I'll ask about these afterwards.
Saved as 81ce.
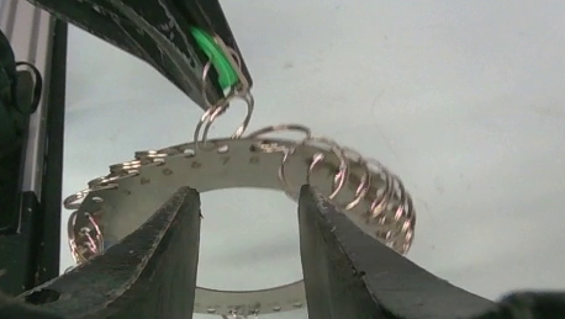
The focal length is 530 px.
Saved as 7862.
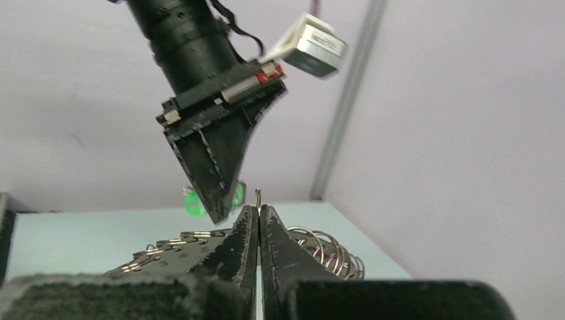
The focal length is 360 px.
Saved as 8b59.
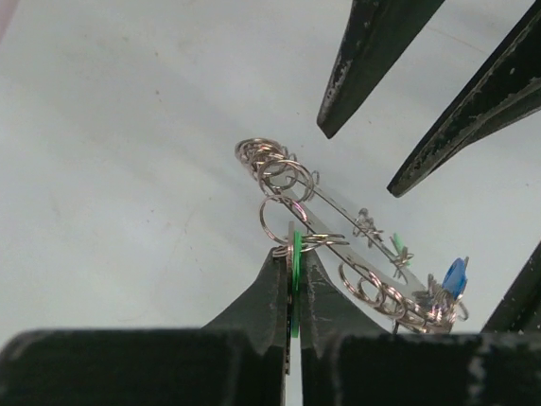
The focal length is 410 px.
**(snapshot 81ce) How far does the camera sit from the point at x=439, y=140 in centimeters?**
approx. 52.6 cm

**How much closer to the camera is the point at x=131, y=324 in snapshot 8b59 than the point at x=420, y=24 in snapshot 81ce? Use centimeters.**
15.7 cm

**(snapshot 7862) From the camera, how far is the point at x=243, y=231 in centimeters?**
approx. 11.0 cm

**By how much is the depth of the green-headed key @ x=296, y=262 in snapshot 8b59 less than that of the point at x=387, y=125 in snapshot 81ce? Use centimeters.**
41.3 cm

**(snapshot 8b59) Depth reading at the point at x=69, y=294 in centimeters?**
approx. 52.5 cm

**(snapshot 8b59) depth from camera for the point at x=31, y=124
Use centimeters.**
approx. 56.3 cm

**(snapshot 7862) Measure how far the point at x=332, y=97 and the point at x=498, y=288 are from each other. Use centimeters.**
approx. 53.7 cm

